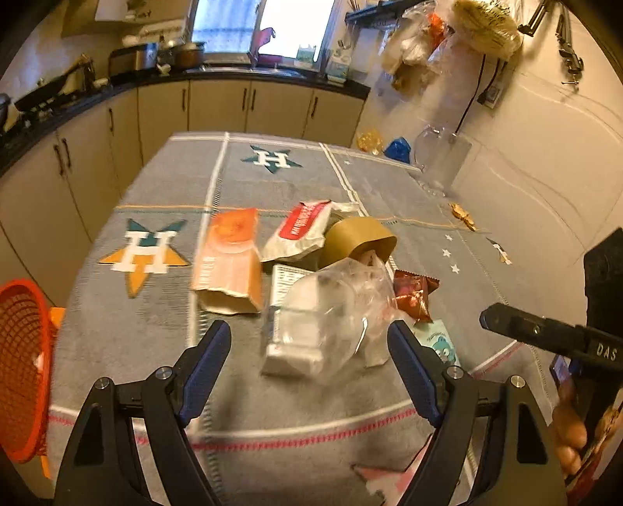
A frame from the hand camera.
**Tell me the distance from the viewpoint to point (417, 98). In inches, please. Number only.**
31.2

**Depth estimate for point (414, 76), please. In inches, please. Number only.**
29.5

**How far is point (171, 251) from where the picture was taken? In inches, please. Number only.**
8.2

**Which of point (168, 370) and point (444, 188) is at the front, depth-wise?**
point (168, 370)

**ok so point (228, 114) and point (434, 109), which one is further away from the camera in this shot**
point (228, 114)

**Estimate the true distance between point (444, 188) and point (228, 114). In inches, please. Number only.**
49.8

